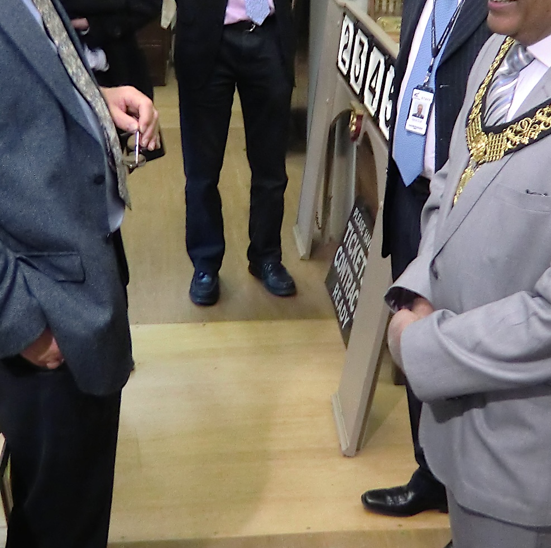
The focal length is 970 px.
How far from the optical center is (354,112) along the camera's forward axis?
351 centimetres

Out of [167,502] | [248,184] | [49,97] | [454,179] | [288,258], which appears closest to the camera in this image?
[49,97]

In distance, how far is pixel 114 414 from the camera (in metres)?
1.85

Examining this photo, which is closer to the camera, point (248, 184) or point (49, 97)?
point (49, 97)

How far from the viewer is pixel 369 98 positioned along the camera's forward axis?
3.16 m

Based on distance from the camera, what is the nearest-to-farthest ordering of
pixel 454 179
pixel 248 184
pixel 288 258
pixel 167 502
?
1. pixel 454 179
2. pixel 167 502
3. pixel 288 258
4. pixel 248 184

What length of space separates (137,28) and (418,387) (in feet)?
6.26

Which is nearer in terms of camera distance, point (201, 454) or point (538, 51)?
point (538, 51)

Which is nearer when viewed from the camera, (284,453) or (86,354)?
(86,354)

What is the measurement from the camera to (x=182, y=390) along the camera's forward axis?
3.35m

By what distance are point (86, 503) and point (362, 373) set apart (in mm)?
1302

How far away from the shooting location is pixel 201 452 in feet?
9.98

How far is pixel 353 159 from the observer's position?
3.85m

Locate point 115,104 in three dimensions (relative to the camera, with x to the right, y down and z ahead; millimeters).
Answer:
(-327, -349, 1960)

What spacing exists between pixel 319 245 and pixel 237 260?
39cm

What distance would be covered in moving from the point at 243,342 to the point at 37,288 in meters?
2.14

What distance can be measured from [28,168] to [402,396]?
83.8 inches

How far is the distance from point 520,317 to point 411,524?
4.54 feet

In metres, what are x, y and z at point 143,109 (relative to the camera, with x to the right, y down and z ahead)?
(-0.27, -0.34, 1.97)

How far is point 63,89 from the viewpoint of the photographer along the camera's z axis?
4.84 ft

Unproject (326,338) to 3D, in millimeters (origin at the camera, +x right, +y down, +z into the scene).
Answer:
(186, 236, 3712)

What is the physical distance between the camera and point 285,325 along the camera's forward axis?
12.5ft

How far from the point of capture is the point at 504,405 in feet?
5.42
